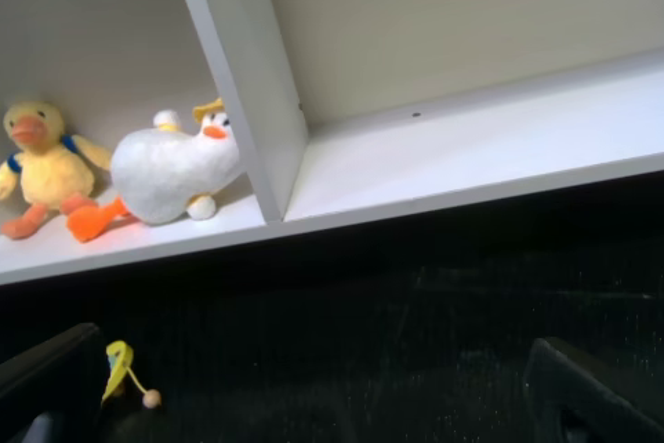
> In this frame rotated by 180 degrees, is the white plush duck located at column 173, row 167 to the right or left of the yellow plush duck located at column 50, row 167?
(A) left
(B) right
(A)
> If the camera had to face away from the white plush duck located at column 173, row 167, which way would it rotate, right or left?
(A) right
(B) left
(A)
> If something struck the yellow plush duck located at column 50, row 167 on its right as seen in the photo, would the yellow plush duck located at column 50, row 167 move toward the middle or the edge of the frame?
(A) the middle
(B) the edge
(B)
